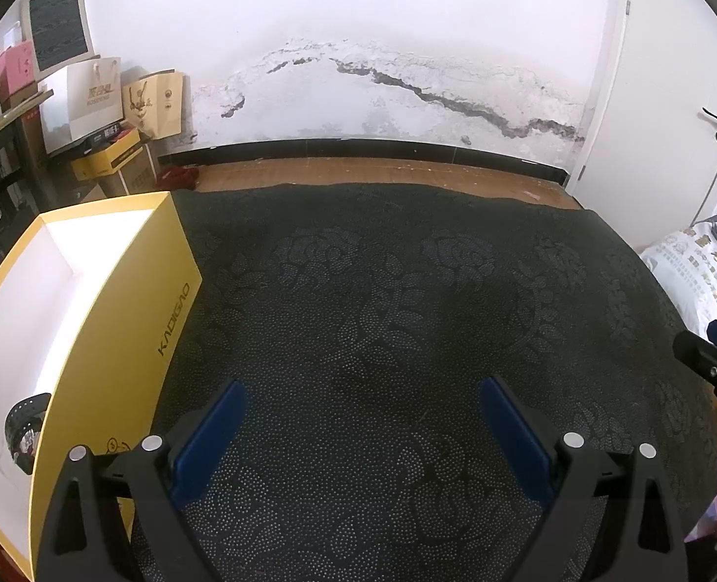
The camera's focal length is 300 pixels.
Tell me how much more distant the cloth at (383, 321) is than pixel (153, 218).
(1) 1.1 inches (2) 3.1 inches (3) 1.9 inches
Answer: (2)
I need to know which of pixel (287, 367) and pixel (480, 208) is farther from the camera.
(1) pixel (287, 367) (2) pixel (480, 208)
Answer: (2)
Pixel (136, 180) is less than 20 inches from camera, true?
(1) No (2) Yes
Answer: (1)
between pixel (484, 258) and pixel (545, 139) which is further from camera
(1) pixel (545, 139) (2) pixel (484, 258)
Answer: (1)
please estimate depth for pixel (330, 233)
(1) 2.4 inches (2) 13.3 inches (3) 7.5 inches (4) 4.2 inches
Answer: (2)
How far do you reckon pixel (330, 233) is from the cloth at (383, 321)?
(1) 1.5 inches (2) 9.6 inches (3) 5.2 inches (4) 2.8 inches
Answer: (3)
